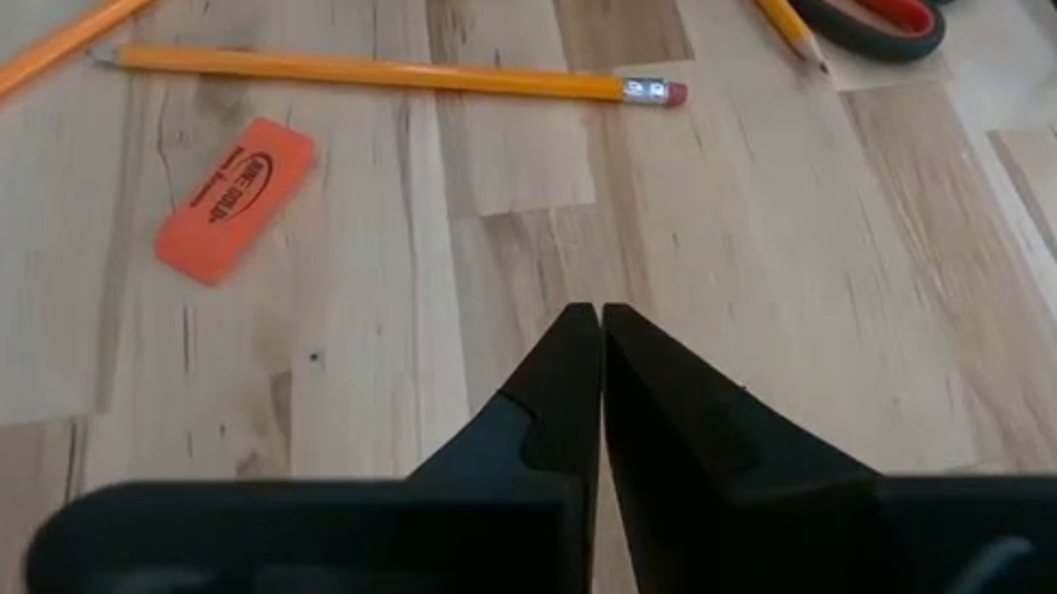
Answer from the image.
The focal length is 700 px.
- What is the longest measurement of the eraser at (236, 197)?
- It's about 2 inches long.
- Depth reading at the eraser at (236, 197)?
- 8 inches from the camera.
